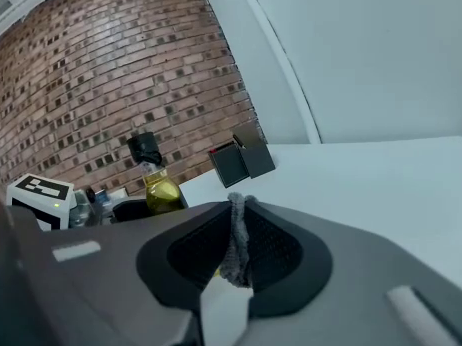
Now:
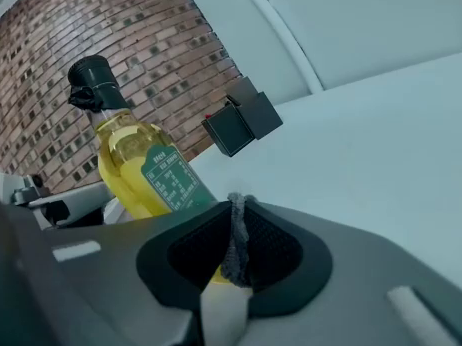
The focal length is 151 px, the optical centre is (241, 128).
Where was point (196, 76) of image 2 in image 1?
[212, 103]
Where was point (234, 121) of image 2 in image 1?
[235, 158]
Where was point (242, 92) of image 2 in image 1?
[247, 134]
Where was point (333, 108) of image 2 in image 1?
[317, 168]
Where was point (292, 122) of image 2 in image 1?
[282, 170]
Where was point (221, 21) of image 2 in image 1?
[243, 57]
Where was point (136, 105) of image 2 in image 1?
[155, 119]
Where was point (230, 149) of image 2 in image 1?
[227, 181]
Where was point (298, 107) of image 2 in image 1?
[294, 154]
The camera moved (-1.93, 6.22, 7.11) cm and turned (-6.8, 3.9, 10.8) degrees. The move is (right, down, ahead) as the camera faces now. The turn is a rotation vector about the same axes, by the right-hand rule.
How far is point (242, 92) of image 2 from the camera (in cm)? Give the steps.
Same point in image 1: (247, 134)
Lens distortion: small
Corrected for the turn = (247, 134) rotated by (6.8, -3.9, -10.8) degrees = (236, 116)
Shift in y = 116 - 92 = 24 px
Pixels from centre = 116 - 128 = -12 px
Depth = (focal length * move down - pixels from centre * move ahead) / shift = (151 * 6.22 - (-12) * 7.11) / 24 = (939.22 - (-85.32)) / 24 = 1024.54 / 24 = 42.7 cm
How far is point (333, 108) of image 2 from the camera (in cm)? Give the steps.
Same point in image 1: (317, 168)
Lens distortion: too large to triangulate
Depth by eye: about 28.3 cm
